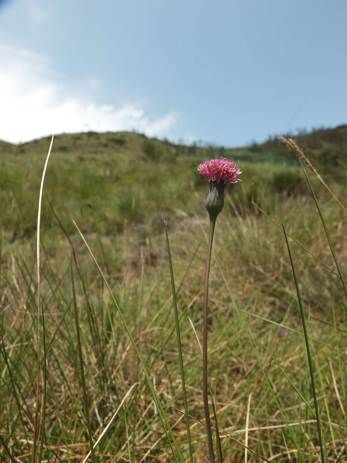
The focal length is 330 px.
**Question:** real length of the pink florets at (219, 171)?
**Answer:** 2.2 cm

**Question:** Guess how far the pink florets at (219, 171) is from the lens.
**Answer:** 16.2 cm

